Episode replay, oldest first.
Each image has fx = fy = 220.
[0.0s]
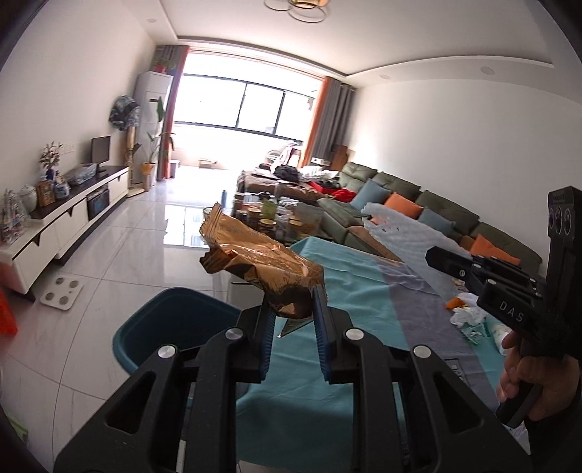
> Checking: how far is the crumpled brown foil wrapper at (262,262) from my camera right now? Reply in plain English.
The crumpled brown foil wrapper at (262,262) sits about 0.10 metres away.
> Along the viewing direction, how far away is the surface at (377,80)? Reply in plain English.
Approximately 2.71 metres.
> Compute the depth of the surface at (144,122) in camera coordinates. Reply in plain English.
2.26 metres.
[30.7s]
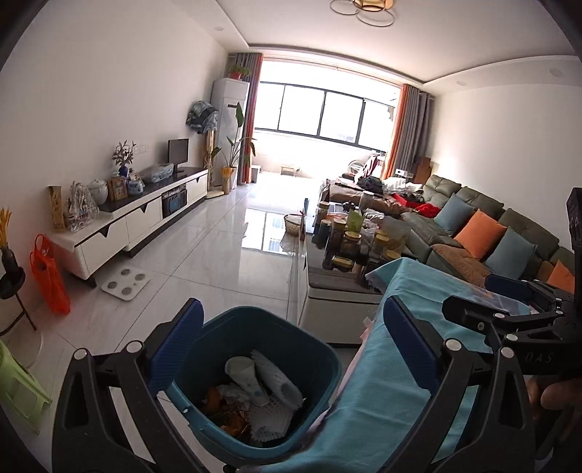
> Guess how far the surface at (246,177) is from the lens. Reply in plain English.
Approximately 3.58 metres.
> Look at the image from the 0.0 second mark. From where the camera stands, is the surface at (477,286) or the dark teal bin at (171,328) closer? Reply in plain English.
The nearer one is the surface at (477,286).
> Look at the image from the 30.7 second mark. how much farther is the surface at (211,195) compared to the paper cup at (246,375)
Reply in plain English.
Around 2.52 metres, I think.
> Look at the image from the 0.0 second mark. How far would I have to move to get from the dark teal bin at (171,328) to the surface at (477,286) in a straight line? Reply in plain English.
The distance is about 0.44 metres.
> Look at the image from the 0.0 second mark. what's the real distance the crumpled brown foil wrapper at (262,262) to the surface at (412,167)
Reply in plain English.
They're about 2.74 metres apart.
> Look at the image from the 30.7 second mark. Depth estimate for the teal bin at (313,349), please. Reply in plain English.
Roughly 0.29 metres from the viewpoint.
